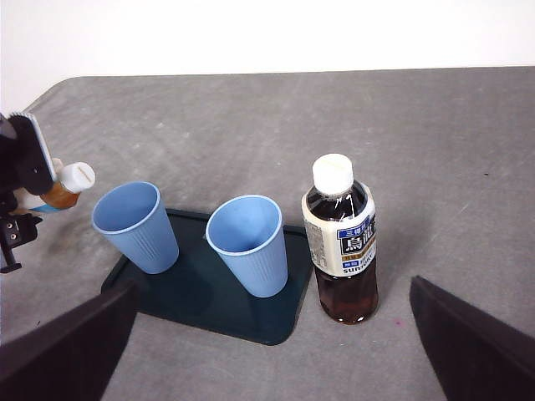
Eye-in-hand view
To reach where the blue cup at (x=130, y=217) sits, must the cap at (x=331, y=169) move closer to the camera or farther from the camera? Farther.
Given the bottle at (x=338, y=206), is the blue cup at (x=130, y=217) left or right of it in the image? Left.
To put the blue cup at (x=130, y=217) at the tray at (x=197, y=292), which way in the frame must it move? Answer with up or down. Down.
If the cap at (x=331, y=169) stays put, must the gripper move to the right to align with it? Yes.
fingertips to the right of the tray at (x=197, y=292)? Yes.
The cap at (x=331, y=169) stays put while the tray at (x=197, y=292) is moved to it. Is that move closer to the camera or farther from the camera? Closer.
